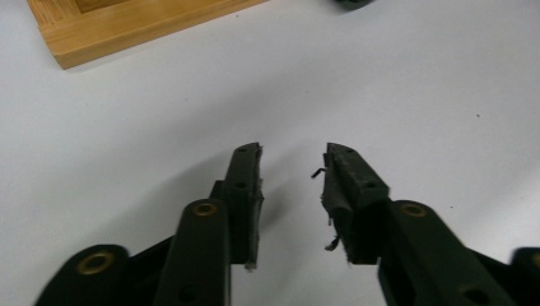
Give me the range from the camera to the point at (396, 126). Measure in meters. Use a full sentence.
Along the camera's viewing axis, the point at (396, 126) is 0.160 m out.
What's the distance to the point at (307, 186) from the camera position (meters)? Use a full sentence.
The estimated depth of the point at (307, 186) from the camera is 0.139 m.
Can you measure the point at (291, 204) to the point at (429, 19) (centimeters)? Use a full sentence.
From the point at (291, 204) to the point at (429, 19) it is 17.1 cm.
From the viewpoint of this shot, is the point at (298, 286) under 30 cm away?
Yes.
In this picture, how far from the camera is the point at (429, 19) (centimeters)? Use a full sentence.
The camera sees the point at (429, 19) at a depth of 19.6 cm.
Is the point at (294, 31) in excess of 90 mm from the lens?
Yes.
